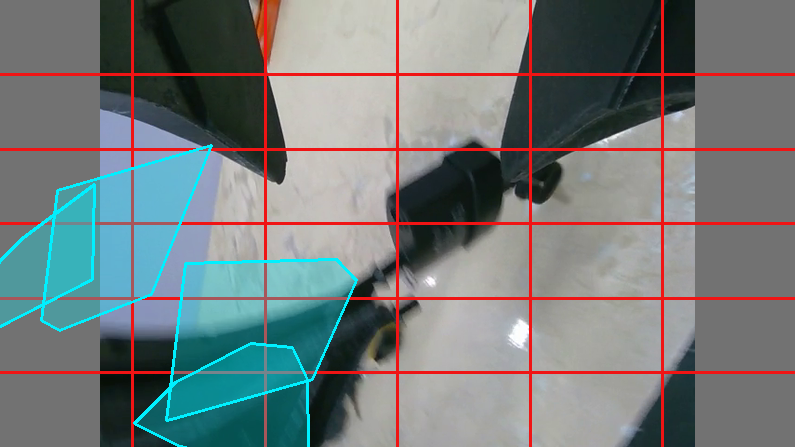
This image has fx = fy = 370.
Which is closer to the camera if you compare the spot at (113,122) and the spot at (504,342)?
spot at (504,342)
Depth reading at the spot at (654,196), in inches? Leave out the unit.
10.6
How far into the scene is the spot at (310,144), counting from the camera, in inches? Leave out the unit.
20.4
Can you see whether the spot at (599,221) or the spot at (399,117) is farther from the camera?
spot at (399,117)
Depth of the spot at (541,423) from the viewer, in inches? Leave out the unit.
12.9
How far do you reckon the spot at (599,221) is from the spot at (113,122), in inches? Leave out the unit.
25.7
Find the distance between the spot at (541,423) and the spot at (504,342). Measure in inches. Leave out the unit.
3.0
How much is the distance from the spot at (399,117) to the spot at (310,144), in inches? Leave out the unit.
6.3
